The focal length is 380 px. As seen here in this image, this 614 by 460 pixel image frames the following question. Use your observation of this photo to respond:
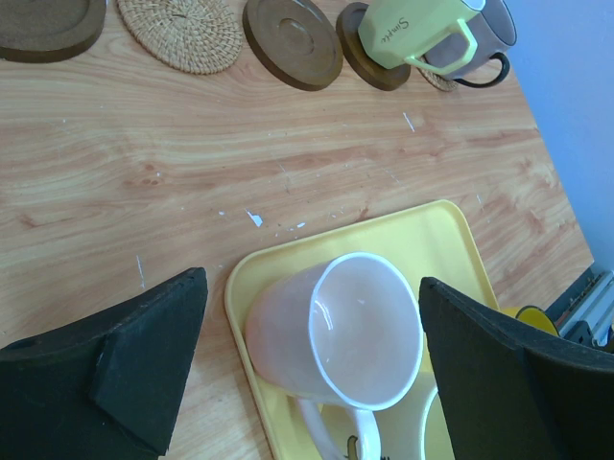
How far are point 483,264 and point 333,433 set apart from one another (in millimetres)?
297

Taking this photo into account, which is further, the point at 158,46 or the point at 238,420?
the point at 158,46

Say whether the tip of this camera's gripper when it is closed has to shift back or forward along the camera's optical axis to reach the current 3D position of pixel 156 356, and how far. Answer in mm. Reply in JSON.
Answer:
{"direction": "back", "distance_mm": 46}

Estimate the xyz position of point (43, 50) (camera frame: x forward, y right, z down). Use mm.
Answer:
(227, -165, -112)

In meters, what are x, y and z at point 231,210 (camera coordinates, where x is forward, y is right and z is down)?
(0.284, -0.061, -0.018)

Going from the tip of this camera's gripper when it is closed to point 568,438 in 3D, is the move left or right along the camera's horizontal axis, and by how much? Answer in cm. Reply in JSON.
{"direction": "right", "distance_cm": 4.5}

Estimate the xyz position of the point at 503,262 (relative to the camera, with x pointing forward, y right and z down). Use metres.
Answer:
(0.485, 0.248, 0.037)

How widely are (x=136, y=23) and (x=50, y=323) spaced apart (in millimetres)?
216

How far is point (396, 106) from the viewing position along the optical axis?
442 millimetres

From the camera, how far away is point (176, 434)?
223 mm

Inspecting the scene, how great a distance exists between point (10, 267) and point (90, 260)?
38 mm

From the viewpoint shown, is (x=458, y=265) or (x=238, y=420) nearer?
(x=238, y=420)

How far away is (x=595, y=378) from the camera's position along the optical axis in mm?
55

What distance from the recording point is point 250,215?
29.2cm

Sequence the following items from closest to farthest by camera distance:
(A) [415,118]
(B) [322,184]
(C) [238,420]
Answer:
(C) [238,420], (B) [322,184], (A) [415,118]

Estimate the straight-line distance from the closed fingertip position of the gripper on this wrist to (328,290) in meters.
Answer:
0.121

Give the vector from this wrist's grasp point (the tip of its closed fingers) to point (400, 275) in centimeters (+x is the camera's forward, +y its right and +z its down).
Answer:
(8.8, 5.6, 0.8)

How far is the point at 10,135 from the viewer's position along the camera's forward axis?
0.705 ft

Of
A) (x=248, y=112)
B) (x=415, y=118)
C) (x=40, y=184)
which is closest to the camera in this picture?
(x=40, y=184)

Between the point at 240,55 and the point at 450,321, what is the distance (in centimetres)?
30.2

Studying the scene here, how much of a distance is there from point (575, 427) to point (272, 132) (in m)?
0.301

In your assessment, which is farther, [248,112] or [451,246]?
[451,246]

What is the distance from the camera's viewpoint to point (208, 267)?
0.262 meters

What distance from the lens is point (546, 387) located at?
0.219 feet

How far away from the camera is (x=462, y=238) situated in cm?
43.9

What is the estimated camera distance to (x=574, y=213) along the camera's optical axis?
26.35 inches

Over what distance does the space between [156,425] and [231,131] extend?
241mm
